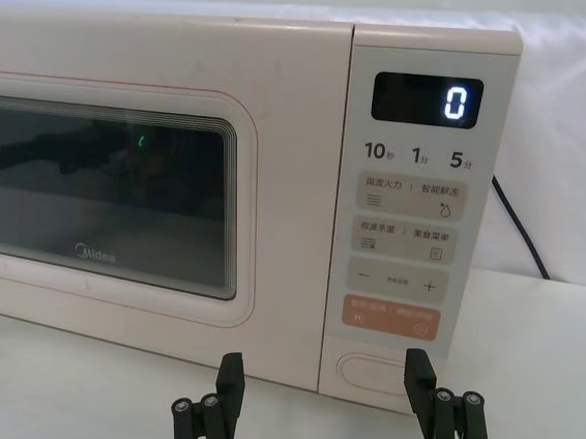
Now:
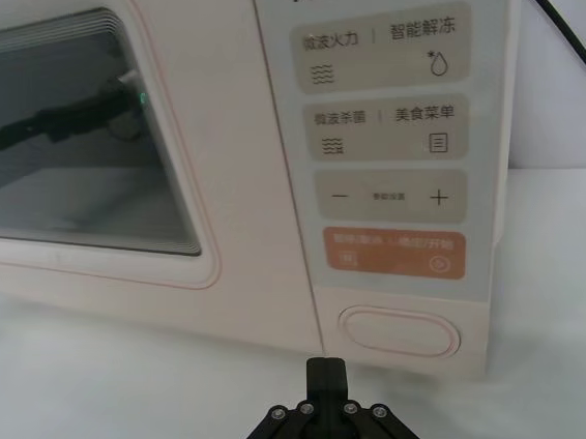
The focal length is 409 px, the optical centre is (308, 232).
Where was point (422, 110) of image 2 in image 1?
[430, 233]
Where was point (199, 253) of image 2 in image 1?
[231, 298]
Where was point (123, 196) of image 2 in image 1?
[177, 245]
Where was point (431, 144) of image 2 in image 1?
[431, 253]
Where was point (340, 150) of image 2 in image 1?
[372, 246]
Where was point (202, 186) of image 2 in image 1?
[258, 251]
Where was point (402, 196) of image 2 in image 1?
[406, 281]
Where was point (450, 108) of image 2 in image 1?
[447, 235]
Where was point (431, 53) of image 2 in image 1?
[442, 204]
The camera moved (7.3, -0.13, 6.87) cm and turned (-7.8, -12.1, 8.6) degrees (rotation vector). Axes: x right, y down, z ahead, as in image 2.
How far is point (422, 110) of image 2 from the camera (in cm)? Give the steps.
Match in image 1: (430, 233)
Lens distortion: small
Corrected for the turn = (430, 233) rotated by (7.8, 12.1, -8.6) degrees = (528, 147)
Shift in x = 528 - 422 = 106 px
Pixels from centre = 528 - 308 = 220 px
Depth = (focal length × move right - pixels from centre × move ahead) / shift = (409 × 7.3 - 220 × 6.87) / 106 = (2985.7 - 1511.4) / 106 = 1474.3 / 106 = 13.9 cm
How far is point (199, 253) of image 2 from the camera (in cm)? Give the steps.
Match in image 1: (231, 298)
Lens distortion: small
Corrected for the turn = (231, 298) rotated by (7.8, 12.1, -8.6) degrees = (325, 245)
Shift in x = 325 - 199 = 126 px
Pixels from centre = 325 - 308 = 17 px
Depth = (focal length × move right - pixels from centre × move ahead) / shift = (409 × 7.3 - 17 × 6.87) / 126 = (2985.7 - 116.79) / 126 = 2868.91 / 126 = 22.8 cm
